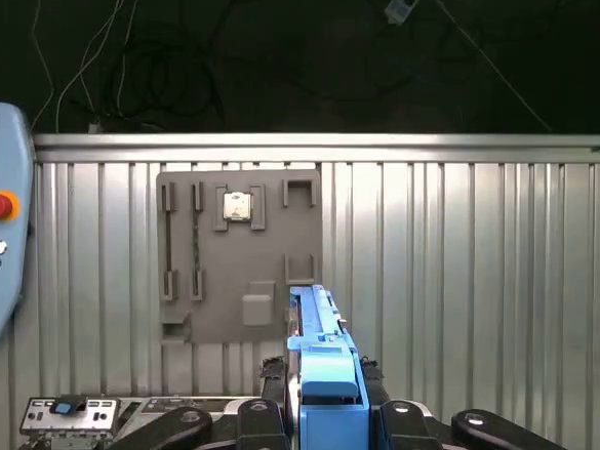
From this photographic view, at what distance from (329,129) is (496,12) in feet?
2.259

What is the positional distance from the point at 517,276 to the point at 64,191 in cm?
59.6

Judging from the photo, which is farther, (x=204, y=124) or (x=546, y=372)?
(x=204, y=124)

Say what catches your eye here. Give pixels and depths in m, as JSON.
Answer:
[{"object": "ribbed metal table", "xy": [475, 281], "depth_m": 0.531}]

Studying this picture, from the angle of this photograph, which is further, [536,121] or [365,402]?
[536,121]

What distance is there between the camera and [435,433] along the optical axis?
108 millimetres

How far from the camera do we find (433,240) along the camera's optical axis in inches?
20.80

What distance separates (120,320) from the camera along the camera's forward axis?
51.4 cm

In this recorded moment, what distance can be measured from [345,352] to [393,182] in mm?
415

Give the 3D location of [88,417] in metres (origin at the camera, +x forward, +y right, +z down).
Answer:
(0.384, -0.205, 0.187)

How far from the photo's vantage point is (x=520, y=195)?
53.2 cm

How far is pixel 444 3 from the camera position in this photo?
1354mm

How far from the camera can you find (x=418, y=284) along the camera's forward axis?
0.528 m

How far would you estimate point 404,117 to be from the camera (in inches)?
53.85

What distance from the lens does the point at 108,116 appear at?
1.327 metres

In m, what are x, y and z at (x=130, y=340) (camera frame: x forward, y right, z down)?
(0.515, -0.219, 0.150)

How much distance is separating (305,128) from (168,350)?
0.981 metres

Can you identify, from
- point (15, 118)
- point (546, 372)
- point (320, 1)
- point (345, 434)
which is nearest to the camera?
point (345, 434)
